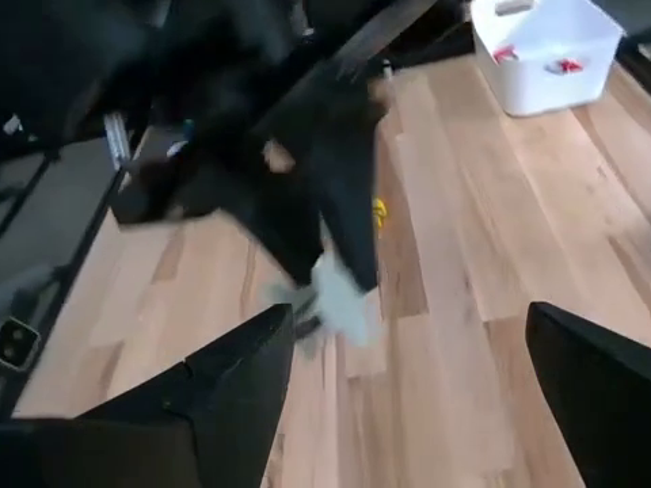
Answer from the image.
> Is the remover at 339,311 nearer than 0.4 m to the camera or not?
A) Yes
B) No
A)
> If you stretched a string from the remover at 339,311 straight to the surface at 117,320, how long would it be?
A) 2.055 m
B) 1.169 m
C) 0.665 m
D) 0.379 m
D)
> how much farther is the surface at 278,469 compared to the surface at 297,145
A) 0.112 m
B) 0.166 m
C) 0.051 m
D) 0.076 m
B)
